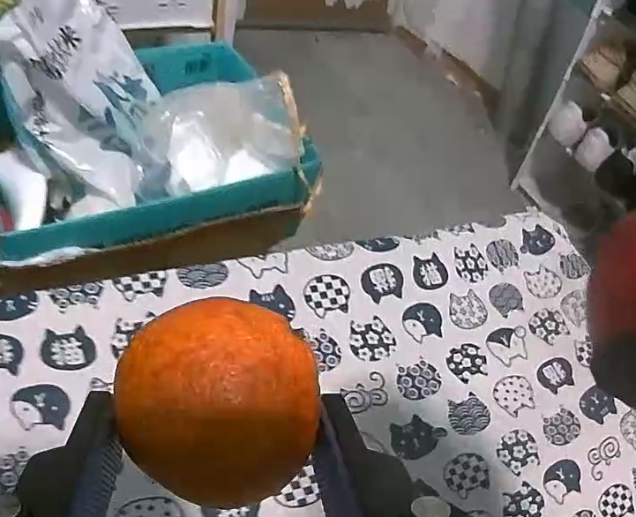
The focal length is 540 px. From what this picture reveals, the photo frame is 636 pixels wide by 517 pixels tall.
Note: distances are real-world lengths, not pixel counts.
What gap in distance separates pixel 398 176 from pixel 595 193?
48.7 centimetres

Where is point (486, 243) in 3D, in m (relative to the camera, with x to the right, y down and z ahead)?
(0.168, -0.015, 0.520)

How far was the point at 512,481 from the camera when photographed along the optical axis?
37.7cm

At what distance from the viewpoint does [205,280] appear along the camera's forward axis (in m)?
0.40

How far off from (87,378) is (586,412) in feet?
1.35

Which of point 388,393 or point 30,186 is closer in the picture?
point 388,393

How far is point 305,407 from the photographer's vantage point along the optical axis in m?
0.11

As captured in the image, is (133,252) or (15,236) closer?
(15,236)

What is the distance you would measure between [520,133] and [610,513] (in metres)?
1.30

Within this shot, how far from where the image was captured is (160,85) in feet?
2.19

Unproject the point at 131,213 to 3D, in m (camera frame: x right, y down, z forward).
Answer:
(-0.169, -0.042, 0.475)

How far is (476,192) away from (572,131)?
28.8 cm

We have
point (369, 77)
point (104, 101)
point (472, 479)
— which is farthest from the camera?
point (369, 77)

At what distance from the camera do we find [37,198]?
0.49 metres

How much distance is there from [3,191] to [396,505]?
553mm

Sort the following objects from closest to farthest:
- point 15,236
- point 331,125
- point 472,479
point 472,479 → point 15,236 → point 331,125

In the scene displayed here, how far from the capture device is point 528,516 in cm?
35.8

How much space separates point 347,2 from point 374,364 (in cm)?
161.8

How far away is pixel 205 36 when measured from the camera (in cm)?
72.0

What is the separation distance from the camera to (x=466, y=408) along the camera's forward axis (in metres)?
0.41

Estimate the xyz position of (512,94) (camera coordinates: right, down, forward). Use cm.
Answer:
(58.1, -46.7, 146.5)

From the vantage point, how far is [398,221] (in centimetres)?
113.8
